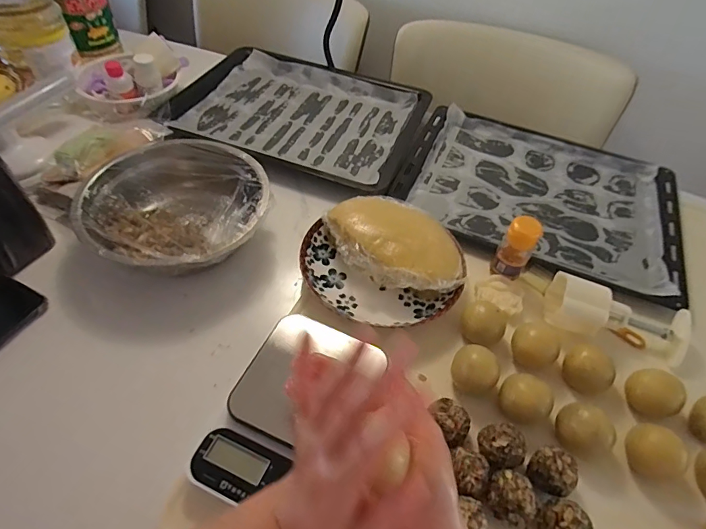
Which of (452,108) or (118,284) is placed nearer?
(118,284)

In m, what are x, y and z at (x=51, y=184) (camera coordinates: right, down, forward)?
(-0.375, -0.100, 0.541)

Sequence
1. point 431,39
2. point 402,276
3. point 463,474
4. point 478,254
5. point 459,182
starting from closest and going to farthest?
1. point 463,474
2. point 402,276
3. point 478,254
4. point 459,182
5. point 431,39

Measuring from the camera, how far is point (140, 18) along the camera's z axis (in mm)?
927

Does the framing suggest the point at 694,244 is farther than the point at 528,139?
No

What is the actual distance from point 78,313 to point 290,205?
27.8 centimetres

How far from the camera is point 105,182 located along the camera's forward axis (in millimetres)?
515

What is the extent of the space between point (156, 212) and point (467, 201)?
1.376 ft

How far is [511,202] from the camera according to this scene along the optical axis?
62.8cm

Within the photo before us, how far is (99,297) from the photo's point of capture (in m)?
0.50

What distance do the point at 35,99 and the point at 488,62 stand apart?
29.24 inches

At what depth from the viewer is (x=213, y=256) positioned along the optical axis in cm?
45.7

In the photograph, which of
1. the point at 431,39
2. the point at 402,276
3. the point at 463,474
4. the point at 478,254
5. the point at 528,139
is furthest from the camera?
the point at 431,39

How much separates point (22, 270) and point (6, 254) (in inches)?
1.25

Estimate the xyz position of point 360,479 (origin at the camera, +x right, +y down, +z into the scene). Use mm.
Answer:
(4, 123, 248)

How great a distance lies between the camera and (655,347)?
487mm

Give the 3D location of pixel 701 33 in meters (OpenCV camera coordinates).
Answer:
(0.975, -0.646, 1.214)

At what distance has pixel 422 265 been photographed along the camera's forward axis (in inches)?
18.61

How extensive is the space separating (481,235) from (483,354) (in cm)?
20.2

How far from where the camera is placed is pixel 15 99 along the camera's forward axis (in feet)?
1.84

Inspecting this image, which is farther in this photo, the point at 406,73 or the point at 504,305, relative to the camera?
the point at 406,73

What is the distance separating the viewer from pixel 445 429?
1.260ft

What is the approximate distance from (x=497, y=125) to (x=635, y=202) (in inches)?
9.60
